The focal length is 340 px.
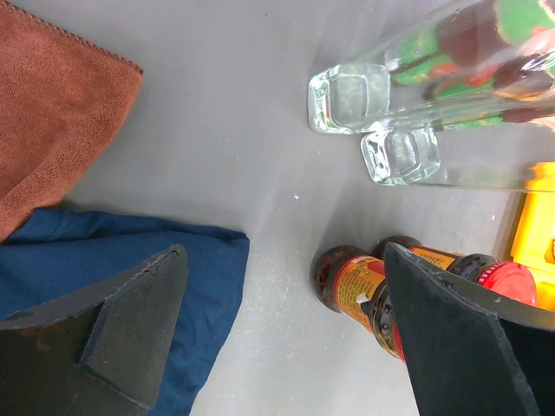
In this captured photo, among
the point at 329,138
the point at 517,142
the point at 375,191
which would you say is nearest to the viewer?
the point at 329,138

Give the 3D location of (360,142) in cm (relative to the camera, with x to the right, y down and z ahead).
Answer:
(7.9, -6.7, 34.2)

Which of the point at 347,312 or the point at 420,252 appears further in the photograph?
the point at 420,252

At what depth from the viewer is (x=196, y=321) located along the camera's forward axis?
266mm

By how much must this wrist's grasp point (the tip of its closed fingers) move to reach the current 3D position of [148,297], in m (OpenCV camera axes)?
(-0.044, 0.010, -0.040)

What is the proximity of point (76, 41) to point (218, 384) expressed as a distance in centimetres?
30.1

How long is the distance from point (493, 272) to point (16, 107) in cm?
35.2

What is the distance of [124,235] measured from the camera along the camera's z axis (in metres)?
0.25

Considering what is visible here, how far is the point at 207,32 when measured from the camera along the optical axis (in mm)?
277

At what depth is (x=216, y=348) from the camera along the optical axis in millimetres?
287

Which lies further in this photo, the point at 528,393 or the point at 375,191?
the point at 375,191

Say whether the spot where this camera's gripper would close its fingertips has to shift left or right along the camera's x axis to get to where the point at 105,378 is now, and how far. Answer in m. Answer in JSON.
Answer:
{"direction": "left", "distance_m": 0.045}

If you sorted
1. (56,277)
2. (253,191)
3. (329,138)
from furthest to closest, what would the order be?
(329,138), (253,191), (56,277)

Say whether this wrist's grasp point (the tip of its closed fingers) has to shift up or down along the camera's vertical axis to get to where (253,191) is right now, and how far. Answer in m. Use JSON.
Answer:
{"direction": "up", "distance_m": 0.034}

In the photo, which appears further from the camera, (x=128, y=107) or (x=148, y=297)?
(x=128, y=107)

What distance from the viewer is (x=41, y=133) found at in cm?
23.4

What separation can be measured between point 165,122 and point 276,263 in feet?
0.52

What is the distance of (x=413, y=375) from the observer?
11.5 centimetres

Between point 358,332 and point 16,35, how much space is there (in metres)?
0.39

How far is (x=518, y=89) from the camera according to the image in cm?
16.9

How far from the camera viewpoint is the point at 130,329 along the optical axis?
97mm

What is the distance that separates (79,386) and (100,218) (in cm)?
19.7

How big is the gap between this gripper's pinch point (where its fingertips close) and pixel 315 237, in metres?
0.19

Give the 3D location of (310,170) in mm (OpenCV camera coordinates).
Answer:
(28, -37, 325)

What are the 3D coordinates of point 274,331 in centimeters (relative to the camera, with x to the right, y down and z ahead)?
(-0.7, 11.9, 32.8)

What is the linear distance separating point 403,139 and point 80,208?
0.946 feet

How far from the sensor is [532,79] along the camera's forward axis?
0.16 meters
